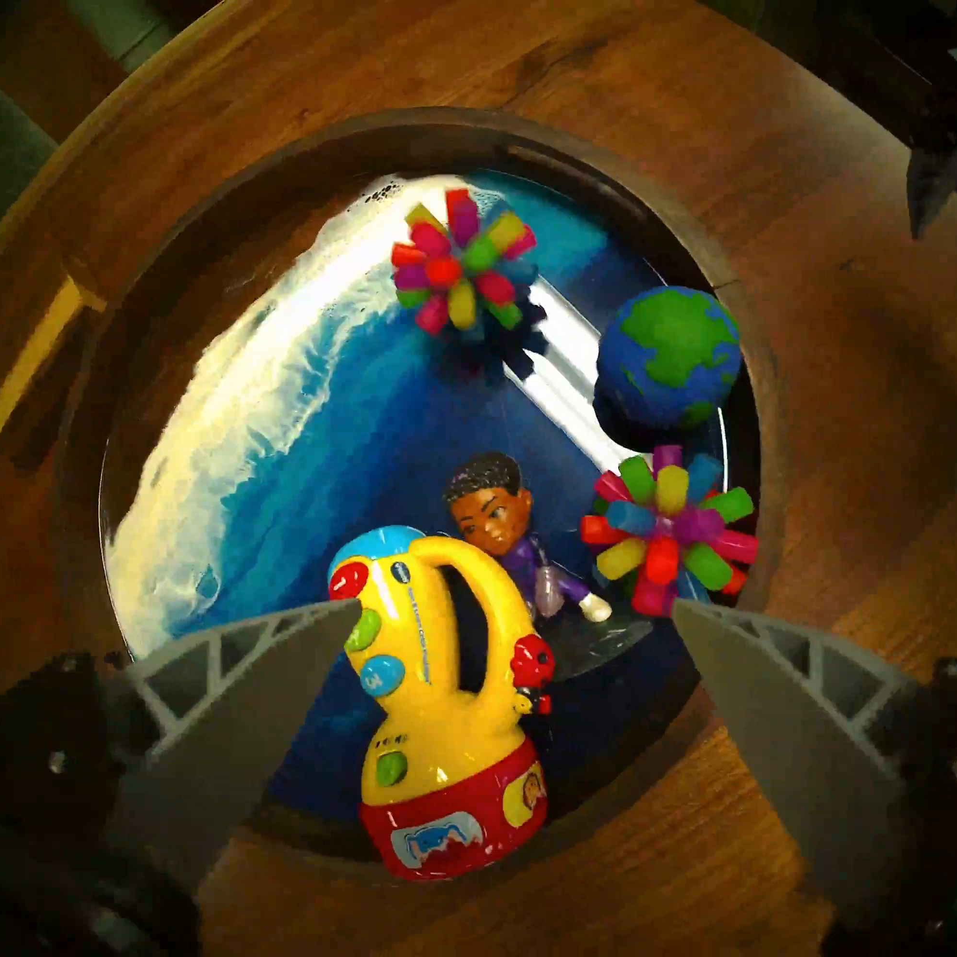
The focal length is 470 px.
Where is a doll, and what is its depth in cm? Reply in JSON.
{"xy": [501, 527], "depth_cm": 20.4}
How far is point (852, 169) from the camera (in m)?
0.263
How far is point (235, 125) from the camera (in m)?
0.344
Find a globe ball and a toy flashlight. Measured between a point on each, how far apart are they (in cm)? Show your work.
Globe ball: pixel (669, 354), depth ≈ 18.1 cm
Toy flashlight: pixel (445, 708), depth ≈ 18.2 cm
Difference in the image plane ≈ 16.6 cm
Depth difference = 18.2 − 18.1 = 0.1 cm
Straight-line distance = √(difference in the image plane² + depth difference²) = √(16.6² + 0.1²) = 16.6 cm
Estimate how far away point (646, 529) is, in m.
0.187
